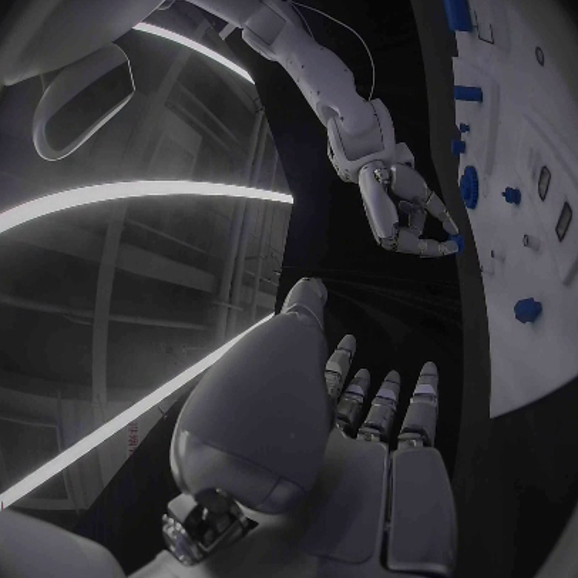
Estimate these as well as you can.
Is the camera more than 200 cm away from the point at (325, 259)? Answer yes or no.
No
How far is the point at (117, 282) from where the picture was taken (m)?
1.566 m
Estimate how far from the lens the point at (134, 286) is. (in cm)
171.3 cm
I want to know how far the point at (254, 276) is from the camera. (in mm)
2580 mm
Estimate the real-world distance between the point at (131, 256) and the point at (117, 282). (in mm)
284 mm
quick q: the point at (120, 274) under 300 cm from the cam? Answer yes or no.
Yes
